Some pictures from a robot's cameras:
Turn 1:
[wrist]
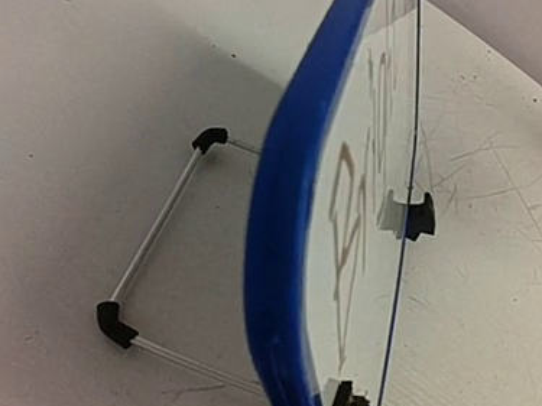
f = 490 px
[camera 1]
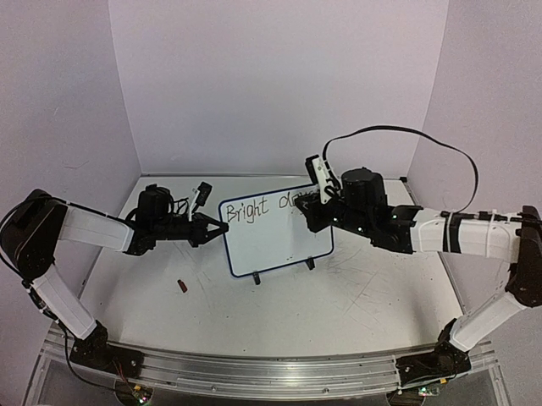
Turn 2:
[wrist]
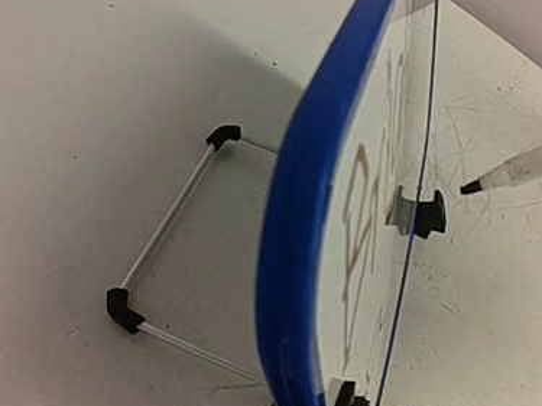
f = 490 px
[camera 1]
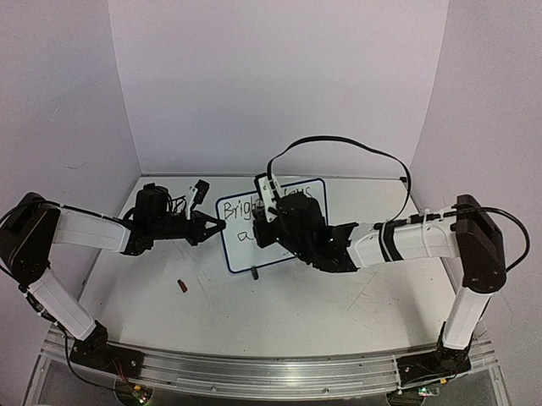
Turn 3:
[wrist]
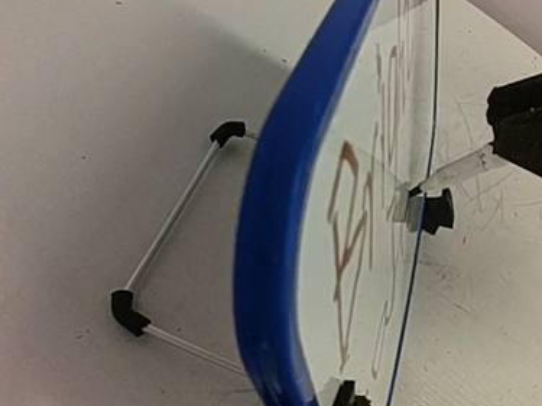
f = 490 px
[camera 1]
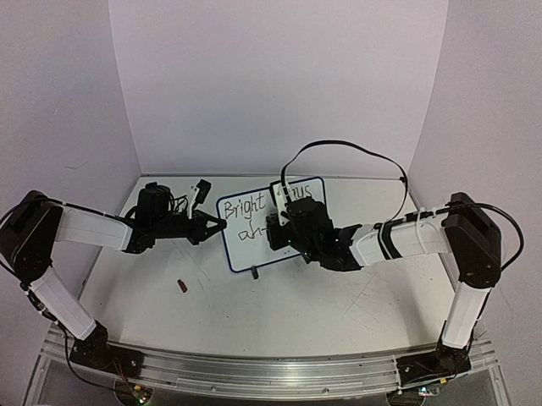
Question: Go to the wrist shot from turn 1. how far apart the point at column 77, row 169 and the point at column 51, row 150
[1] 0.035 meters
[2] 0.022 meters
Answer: 2

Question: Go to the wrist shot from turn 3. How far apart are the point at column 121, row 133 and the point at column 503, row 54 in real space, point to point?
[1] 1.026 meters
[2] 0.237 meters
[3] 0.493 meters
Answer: 3

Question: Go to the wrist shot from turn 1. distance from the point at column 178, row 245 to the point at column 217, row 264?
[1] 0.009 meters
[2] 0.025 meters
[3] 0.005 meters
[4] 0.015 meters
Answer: 2

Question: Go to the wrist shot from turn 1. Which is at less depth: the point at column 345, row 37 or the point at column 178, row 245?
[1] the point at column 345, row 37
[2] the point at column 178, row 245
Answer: 1

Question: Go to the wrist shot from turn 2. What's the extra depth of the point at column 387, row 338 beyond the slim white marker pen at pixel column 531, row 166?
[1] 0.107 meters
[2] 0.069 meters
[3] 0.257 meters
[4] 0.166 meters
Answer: 4

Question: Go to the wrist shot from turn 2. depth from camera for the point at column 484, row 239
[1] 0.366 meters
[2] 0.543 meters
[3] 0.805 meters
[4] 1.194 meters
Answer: 1

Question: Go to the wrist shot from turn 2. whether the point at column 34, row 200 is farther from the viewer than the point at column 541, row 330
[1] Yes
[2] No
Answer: 2

